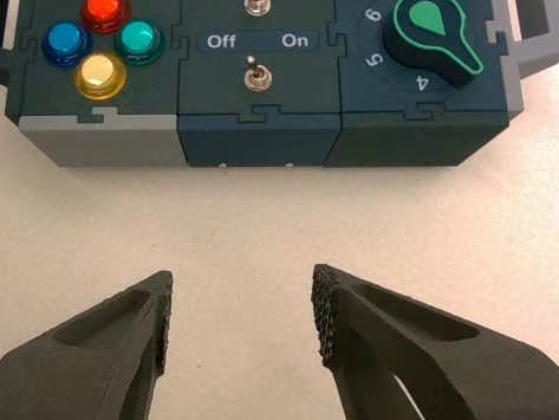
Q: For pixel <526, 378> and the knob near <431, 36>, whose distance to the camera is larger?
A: the knob near <431, 36>
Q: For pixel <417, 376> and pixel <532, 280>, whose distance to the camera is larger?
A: pixel <532, 280>
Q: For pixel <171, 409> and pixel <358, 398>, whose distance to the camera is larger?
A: pixel <171, 409>
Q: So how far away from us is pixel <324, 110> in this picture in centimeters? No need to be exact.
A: around 31 cm
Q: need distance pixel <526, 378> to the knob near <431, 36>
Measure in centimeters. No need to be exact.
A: around 26 cm
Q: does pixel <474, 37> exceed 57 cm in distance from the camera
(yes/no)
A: no
